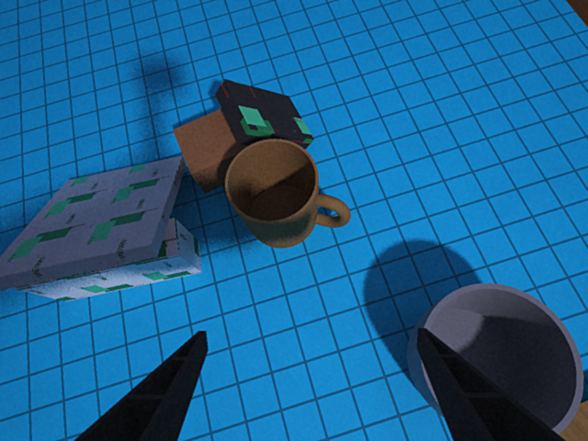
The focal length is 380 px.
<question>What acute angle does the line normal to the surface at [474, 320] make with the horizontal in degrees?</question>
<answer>90</answer>
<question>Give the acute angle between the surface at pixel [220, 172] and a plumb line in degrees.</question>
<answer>0</answer>
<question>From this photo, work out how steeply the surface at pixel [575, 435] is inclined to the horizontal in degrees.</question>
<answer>31</answer>
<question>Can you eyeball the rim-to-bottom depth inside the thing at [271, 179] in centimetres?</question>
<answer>7</answer>
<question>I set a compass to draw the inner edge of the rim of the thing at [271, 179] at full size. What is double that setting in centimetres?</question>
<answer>7</answer>
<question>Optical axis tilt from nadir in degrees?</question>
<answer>21</answer>
